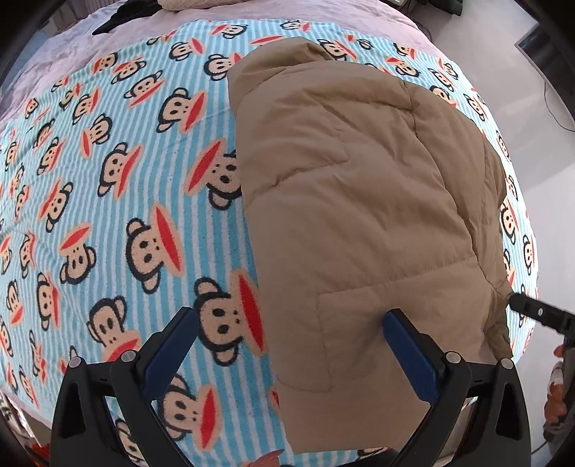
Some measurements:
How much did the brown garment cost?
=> Can't tell from the photo
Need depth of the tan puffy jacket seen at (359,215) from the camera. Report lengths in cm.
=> It's 11.1 centimeters away.
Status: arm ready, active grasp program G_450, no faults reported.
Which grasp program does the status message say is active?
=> G_450
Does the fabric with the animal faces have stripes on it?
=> Yes, it does
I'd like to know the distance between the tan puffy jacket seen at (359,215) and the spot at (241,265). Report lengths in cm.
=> I get 12.5 centimeters.
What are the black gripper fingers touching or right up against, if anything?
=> The brown garment
